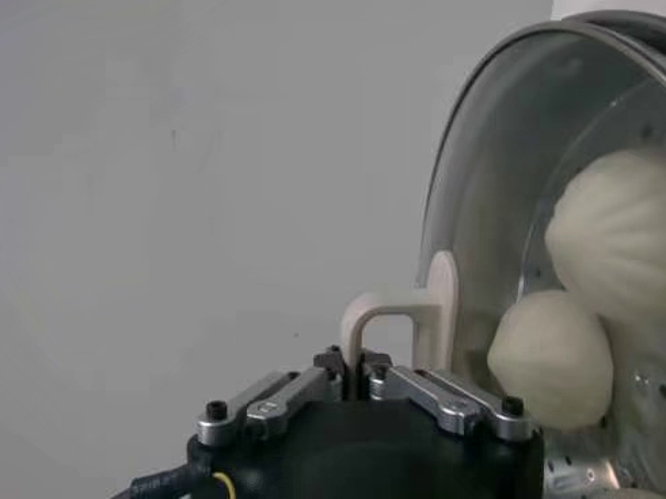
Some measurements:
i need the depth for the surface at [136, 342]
The distance between the lens and the surface at [136, 342] is 517 mm.
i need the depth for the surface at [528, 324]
The distance between the lens and the surface at [528, 324] is 256 mm.
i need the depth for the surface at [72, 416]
The distance between the lens and the surface at [72, 416] is 527 mm.
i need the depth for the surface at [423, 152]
The distance between the lens and the surface at [423, 152] is 499 mm.
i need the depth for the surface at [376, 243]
The distance between the lens and the surface at [376, 243] is 513 mm.
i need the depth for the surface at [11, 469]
The distance between the lens and the surface at [11, 469] is 533 mm.
